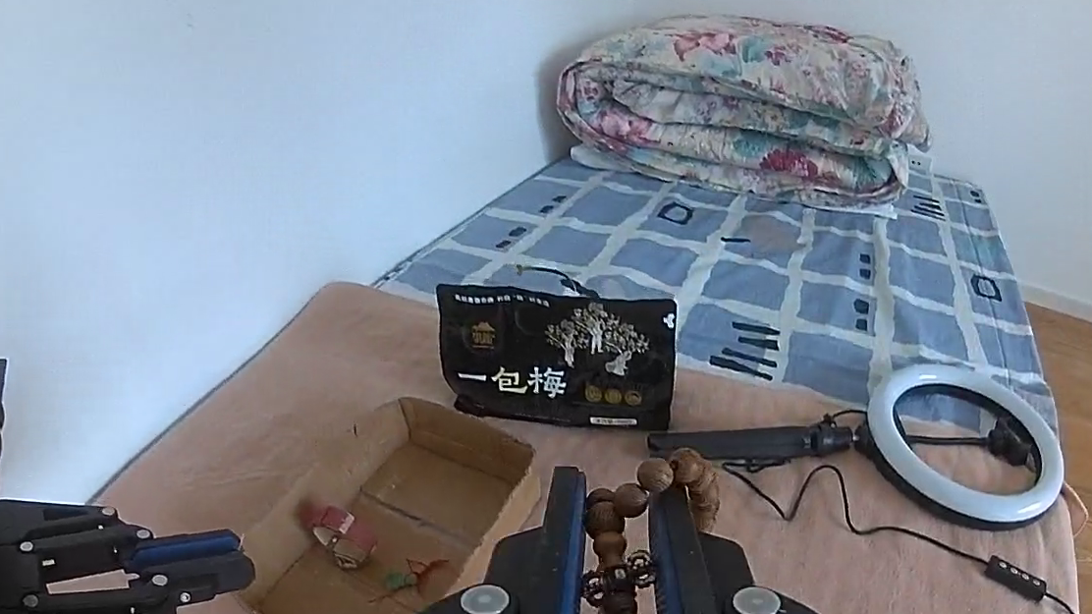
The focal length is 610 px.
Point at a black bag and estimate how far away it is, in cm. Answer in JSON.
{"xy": [522, 355], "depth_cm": 59.3}
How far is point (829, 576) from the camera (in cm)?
46.7
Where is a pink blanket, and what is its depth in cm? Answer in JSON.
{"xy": [354, 350], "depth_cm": 71.7}
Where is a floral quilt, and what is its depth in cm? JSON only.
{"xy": [811, 115], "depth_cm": 104.5}
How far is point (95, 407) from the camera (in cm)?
48.7
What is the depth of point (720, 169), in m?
1.179
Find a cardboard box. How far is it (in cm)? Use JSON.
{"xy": [435, 478], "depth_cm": 54.9}
